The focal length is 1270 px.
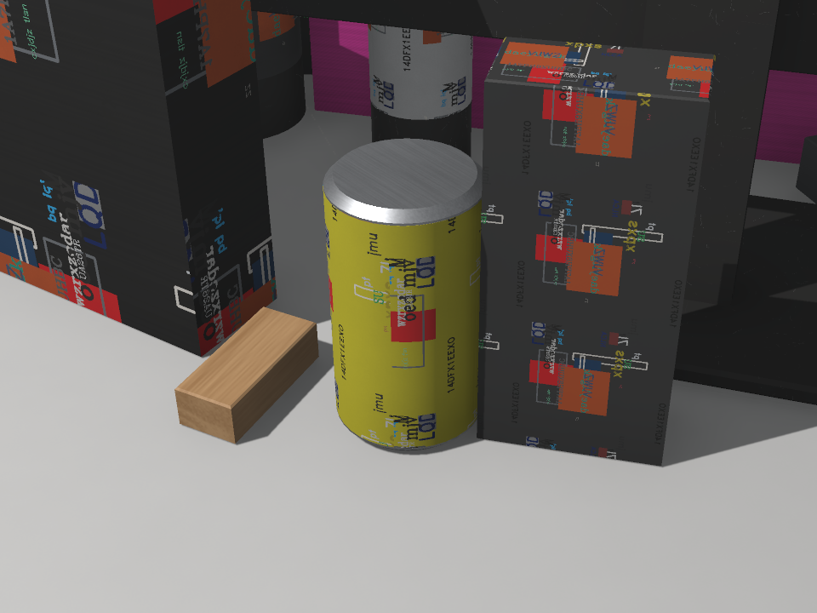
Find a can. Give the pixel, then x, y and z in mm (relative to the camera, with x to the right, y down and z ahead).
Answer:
(404, 290), at (-2, -6, 499)

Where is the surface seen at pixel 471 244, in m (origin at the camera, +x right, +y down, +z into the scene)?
(0.025, -0.024, 0.502)

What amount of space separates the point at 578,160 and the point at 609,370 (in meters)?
0.097

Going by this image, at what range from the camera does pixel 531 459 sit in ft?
1.795

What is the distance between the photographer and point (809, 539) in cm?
50.6

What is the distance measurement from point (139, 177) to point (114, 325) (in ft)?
0.320

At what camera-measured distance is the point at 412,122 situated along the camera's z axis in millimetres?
727

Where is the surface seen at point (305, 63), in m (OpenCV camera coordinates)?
(-0.071, -0.166, 0.867)

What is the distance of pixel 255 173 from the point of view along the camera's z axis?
0.600 metres

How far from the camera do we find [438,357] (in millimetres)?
522

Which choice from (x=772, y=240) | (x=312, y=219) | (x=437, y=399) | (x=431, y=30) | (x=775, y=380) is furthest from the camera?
(x=312, y=219)

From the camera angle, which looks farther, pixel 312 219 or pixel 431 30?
pixel 312 219

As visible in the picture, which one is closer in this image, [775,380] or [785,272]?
[775,380]

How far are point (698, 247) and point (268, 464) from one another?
0.230 meters

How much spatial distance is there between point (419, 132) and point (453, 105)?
0.082 feet

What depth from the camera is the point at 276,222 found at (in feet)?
2.335

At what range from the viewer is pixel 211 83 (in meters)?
0.553

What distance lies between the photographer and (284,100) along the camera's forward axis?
31.18 inches
